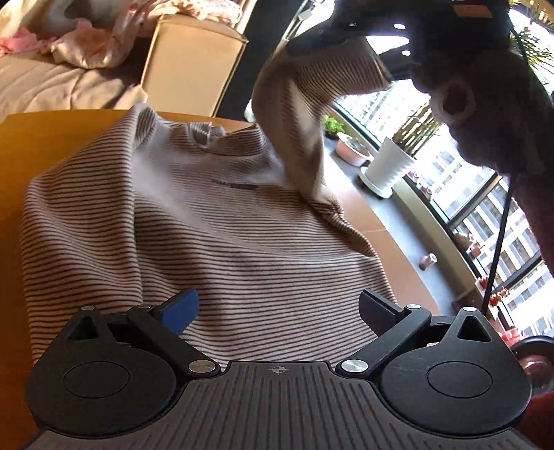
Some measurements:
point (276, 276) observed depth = 8.7 inches
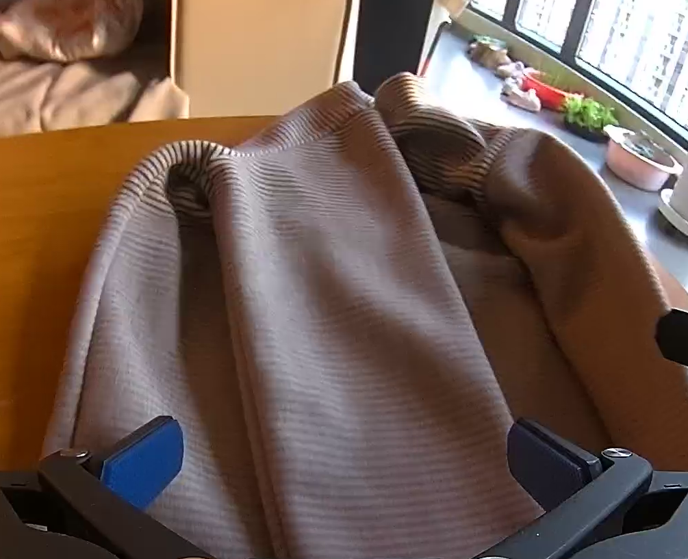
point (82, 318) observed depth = 7.5 inches
